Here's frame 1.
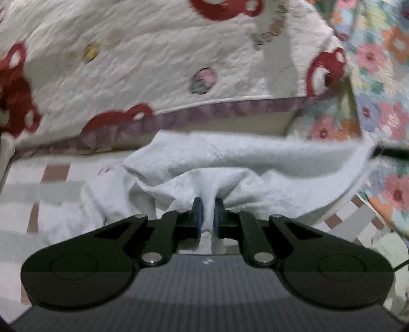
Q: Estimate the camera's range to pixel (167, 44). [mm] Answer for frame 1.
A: 379mm
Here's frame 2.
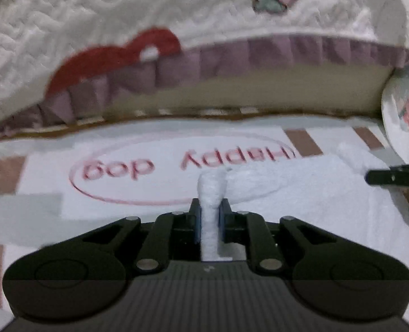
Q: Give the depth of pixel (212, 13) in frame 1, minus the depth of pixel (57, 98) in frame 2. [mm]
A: 150mm
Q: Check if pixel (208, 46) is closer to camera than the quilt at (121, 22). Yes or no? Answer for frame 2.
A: no
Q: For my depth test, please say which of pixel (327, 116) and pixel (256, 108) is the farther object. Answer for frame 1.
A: pixel (327, 116)
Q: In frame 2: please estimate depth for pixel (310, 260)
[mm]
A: 60mm
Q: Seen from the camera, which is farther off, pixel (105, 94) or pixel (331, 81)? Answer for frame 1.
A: pixel (331, 81)
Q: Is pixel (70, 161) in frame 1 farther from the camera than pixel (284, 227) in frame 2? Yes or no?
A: yes
